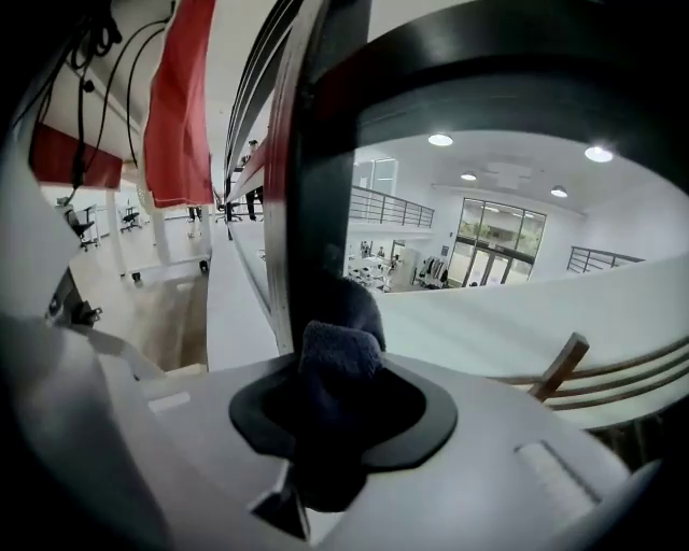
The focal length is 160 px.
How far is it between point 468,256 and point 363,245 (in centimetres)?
588.0

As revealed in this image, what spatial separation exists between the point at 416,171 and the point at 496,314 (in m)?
5.79

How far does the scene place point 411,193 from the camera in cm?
544.0

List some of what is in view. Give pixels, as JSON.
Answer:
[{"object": "dark blue cloth", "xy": [339, 355]}, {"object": "post", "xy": [323, 215]}]

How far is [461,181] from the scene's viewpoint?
5.17m

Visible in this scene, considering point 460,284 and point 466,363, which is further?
point 460,284

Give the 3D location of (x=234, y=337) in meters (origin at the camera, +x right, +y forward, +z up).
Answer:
(-0.251, 0.304, -0.146)

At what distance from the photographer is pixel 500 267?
5206mm

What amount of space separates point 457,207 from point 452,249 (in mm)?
1837

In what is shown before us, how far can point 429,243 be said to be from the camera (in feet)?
23.46

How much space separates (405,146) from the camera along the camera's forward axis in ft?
12.74

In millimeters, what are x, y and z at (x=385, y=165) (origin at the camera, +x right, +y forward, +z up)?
(1251, 4714, 3479)

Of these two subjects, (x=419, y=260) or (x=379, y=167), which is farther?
(x=419, y=260)

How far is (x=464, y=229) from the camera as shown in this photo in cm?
604.9

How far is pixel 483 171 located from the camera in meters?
3.88

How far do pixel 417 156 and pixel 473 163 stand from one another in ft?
7.35

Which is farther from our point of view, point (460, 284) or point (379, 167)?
point (460, 284)

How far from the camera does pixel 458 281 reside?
664.9 centimetres
